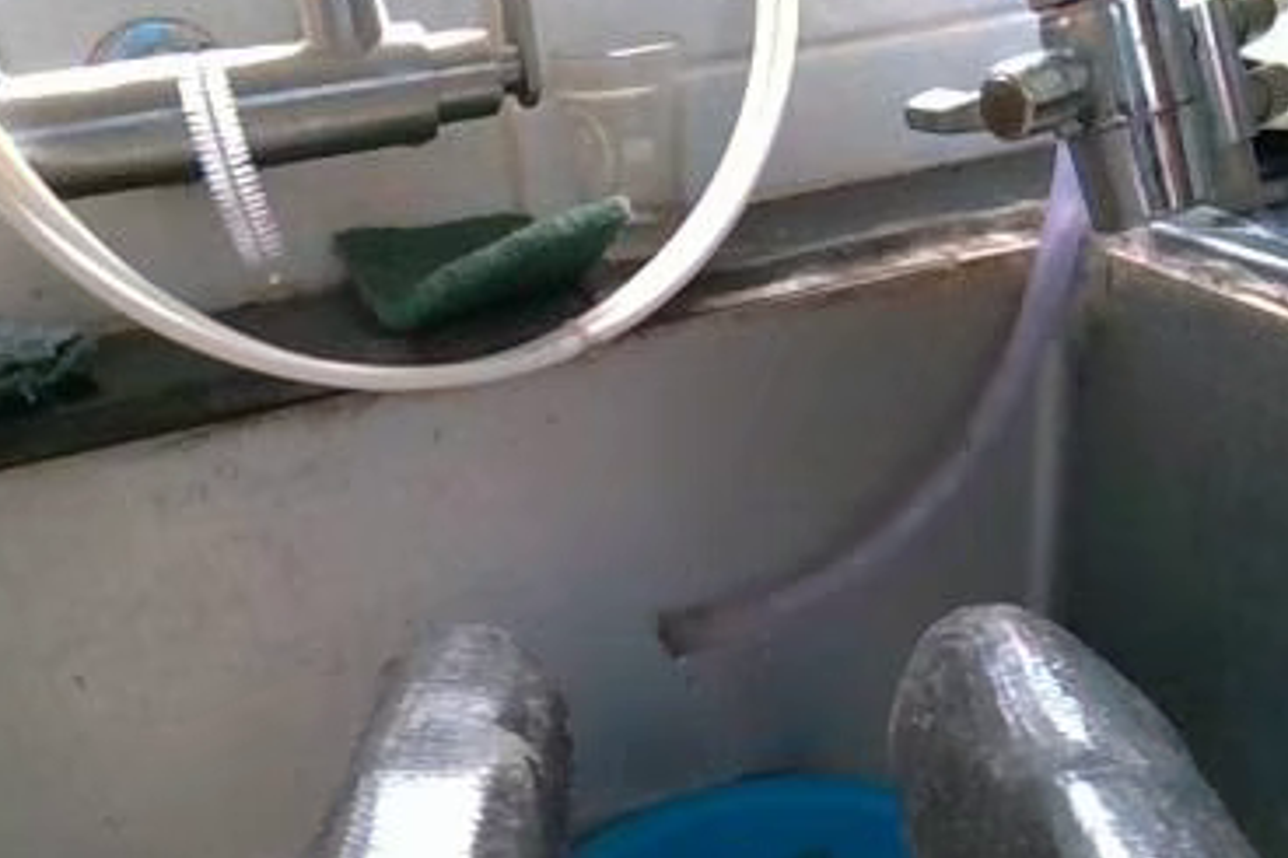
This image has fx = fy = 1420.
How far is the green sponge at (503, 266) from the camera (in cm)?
38.9
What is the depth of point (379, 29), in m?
0.36
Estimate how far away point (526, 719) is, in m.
0.08
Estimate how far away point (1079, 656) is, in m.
0.09
